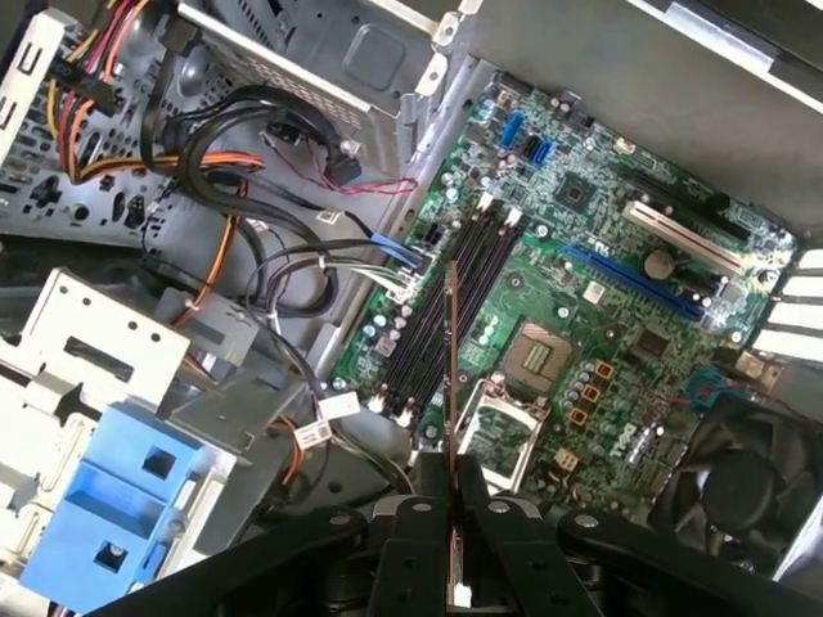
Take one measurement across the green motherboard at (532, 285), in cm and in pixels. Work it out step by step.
Actual size ≈ 22.2 cm
Edges: (417, 220), (692, 377)
Size in the image = √((692 − 417)² + (377 − 220)²) = 317 px
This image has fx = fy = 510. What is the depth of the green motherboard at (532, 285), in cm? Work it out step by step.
Depth = focal length × actual size / size in the image = 510 × 22.2 / 317 = 35.7 cm
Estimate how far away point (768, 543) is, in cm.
22.9
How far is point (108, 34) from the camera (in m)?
0.195
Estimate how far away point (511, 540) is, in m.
0.100
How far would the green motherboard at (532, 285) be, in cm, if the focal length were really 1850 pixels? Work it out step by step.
Depth = focal length × actual size / size in the image = 1850 × 22.2 / 317 = 129.6 cm
